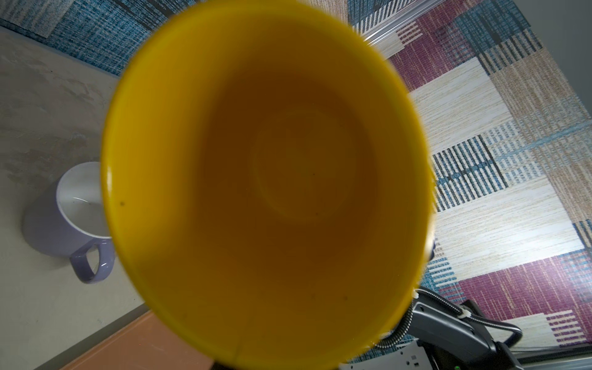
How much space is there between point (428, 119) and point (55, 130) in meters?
0.871

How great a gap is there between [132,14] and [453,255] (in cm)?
97.7

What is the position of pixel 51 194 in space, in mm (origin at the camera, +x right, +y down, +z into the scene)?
(-233, 15, 207)

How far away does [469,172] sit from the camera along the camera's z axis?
622 millimetres

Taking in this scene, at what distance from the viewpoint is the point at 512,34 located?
586 millimetres

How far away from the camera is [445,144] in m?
0.641

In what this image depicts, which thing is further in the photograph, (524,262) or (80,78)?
(524,262)

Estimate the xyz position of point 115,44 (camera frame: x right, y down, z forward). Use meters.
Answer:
(-0.325, -0.243, 0.399)

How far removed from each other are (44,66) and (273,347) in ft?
1.600

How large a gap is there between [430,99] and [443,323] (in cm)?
60.8

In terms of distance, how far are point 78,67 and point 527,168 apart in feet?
3.525

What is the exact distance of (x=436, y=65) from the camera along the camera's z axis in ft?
2.125

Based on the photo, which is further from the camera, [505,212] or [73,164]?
[505,212]

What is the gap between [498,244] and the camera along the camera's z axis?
60.5 cm

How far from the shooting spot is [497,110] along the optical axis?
59.8 cm

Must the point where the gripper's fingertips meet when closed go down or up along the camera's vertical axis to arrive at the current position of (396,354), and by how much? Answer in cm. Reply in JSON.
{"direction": "down", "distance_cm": 26.1}

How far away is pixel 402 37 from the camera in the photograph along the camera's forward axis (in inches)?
26.73

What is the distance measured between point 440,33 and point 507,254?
25.54 inches

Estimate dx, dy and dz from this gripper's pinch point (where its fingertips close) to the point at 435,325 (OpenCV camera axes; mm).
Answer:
(213, 141, 195)

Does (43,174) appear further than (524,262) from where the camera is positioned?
No

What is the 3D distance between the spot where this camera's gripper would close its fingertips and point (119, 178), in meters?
0.077

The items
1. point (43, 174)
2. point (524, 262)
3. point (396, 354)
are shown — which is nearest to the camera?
point (43, 174)

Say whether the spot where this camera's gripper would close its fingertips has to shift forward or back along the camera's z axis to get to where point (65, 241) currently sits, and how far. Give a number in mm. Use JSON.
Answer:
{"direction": "forward", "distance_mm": 124}

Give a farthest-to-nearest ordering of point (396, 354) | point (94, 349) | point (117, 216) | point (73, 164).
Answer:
point (396, 354), point (73, 164), point (94, 349), point (117, 216)

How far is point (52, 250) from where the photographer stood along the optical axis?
23.0cm

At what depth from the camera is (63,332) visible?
22.8 centimetres

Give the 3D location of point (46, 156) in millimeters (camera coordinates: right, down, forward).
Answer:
(-315, -27, 274)
